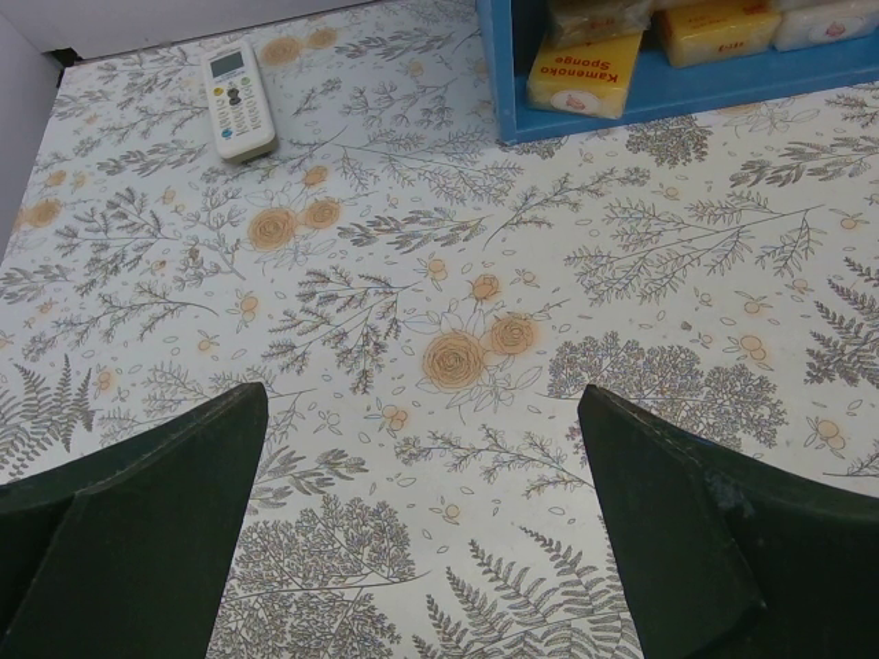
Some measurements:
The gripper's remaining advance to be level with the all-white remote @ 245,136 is 31.4 centimeters.
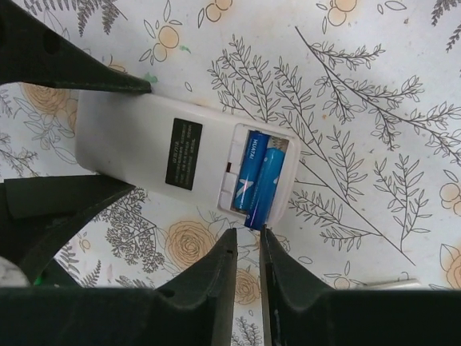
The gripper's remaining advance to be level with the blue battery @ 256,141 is 4.2 centimeters.
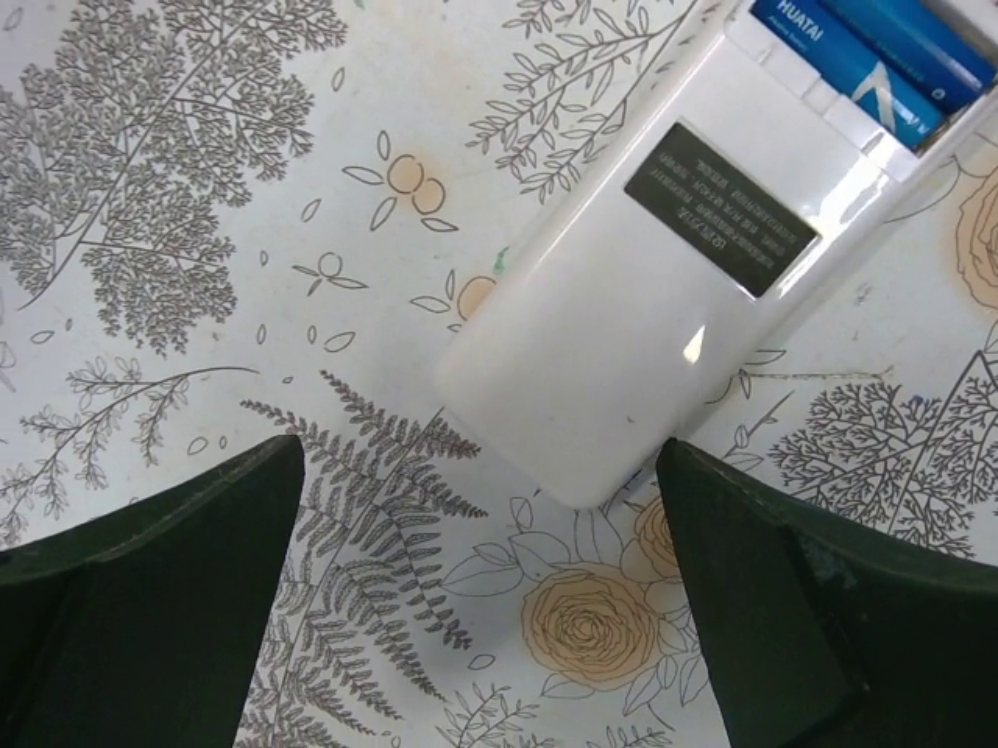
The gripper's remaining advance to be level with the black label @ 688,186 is 3.0 centimeters.
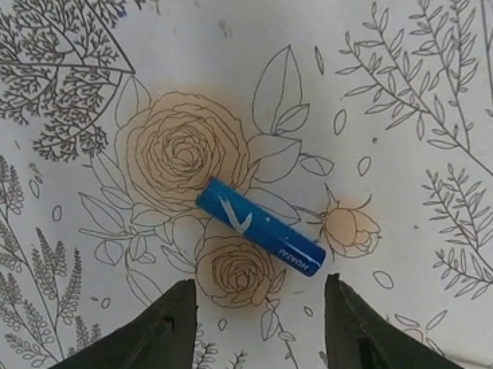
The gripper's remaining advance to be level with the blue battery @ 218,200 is 2.7 centimeters.
